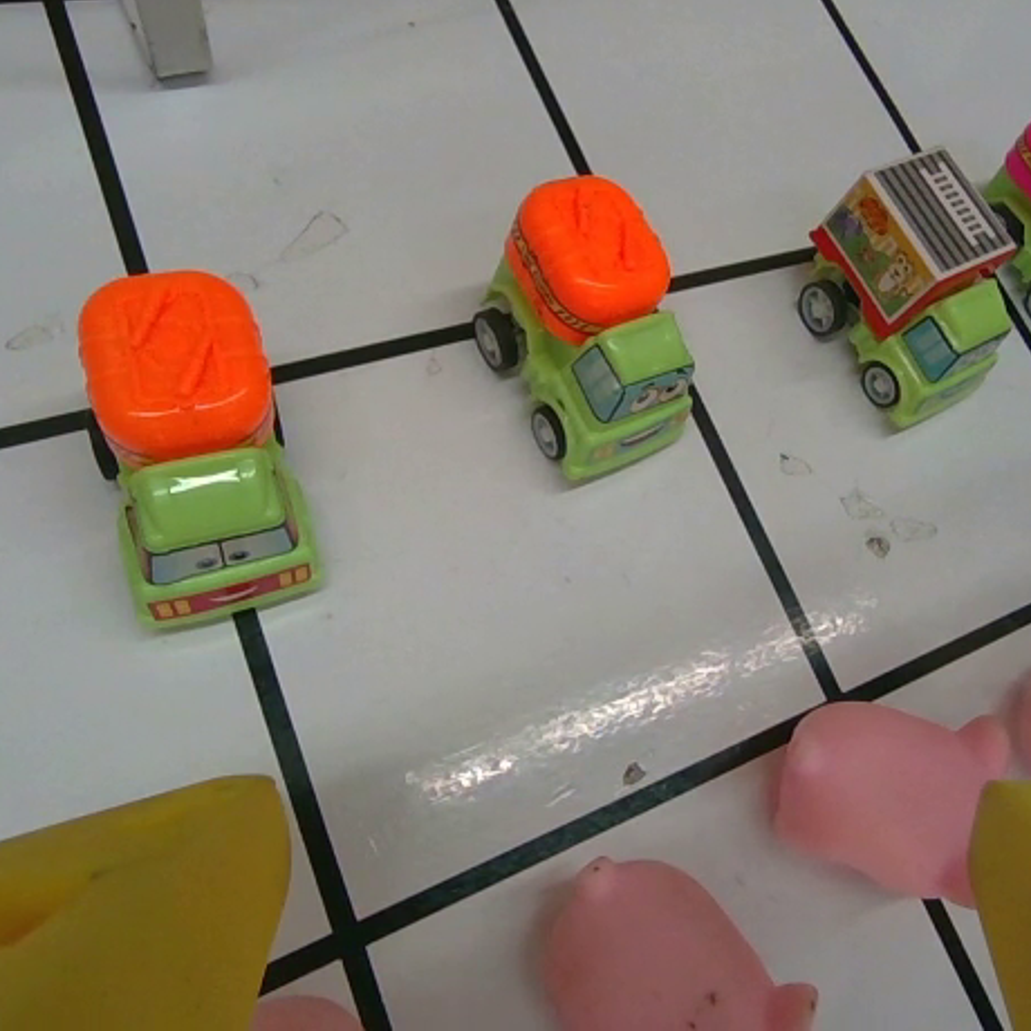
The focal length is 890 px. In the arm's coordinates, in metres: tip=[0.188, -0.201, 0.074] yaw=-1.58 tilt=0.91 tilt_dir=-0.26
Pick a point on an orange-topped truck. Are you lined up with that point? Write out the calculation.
Orange-topped truck: pixel (184, 426)
Going straight down, the gripper lands at: (510, 844)
Offset right in the image ≈ -0.058 m
Offset up in the image ≈ 0.055 m
Image right, in the arm's axes = (cos(yaw), sin(yaw)) = (cos(-1.58), sin(-1.58)) = (-0.009, -1.000)
Image up, in the arm's axes = (-sin(yaw), cos(yaw)) = (1.000, -0.009)
Move = offset right × image right + offset up × image up = -0.058 × (-0.009, -1.000) + 0.055 × (1.000, -0.009) = (0.056, 0.058) m
Target = tip + move = (0.188, -0.201) + (0.056, 0.058) = (0.244, -0.143) m
Distance to move = √(0.056² + 0.058²) = 0.081 m
Lined up (within 0.02 m)? 0.081 ≥ 0.02, so no
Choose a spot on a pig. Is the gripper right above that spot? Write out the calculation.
Pig: pixel (877, 796)
Going straight down, the gripper lands at: (510, 844)
Offset right in the image ≈ 0.057 m
Offset up in the image ≈ 0.008 m
Image right, in the arm's axes = (cos(yaw), sin(yaw)) = (cos(-1.58), sin(-1.58)) = (-0.009, -1.000)
Image up, in the arm's axes = (-sin(yaw), cos(yaw)) = (1.000, -0.009)
Move = offset right × image right + offset up × image up = 0.057 × (-0.009, -1.000) + 0.008 × (1.000, -0.009) = (0.007, -0.057) m
Target = tip + move = (0.188, -0.201) + (0.007, -0.057) = (0.195, -0.258) m
Distance to move = √(0.007² + (-0.057)²) = 0.057 m
Lined up (within 0.02 m)? 0.057 ≥ 0.02, so no
